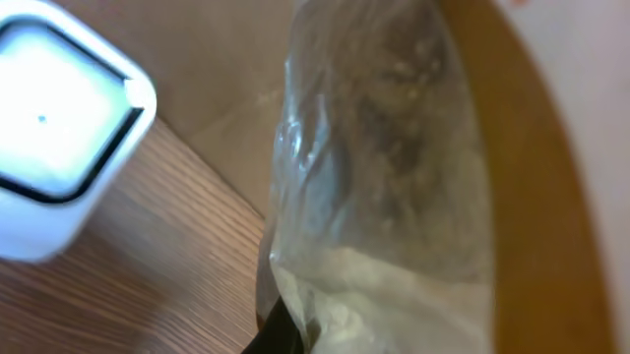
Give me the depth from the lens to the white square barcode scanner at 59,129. 17.6 centimetres.
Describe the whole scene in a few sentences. A crinkled, translucent plastic bag or wrapper fills much of the view, with a blurry orange-brown and pale shape along the right side. At the upper left, a white device with rounded corners and a dark-edged bright panel is partly cut off by the frame. Behind them is a brown surface with wood grain and a plainer tan area.
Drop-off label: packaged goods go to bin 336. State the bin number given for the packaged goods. Bin 336
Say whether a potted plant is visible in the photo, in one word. No
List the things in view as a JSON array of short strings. ["crinkled translucent plastic wrapper", "white device with a dark-edged panel", "brown wood-grain surface", "blurry orange-brown and pale shape", "dark tip at the bottom edge"]
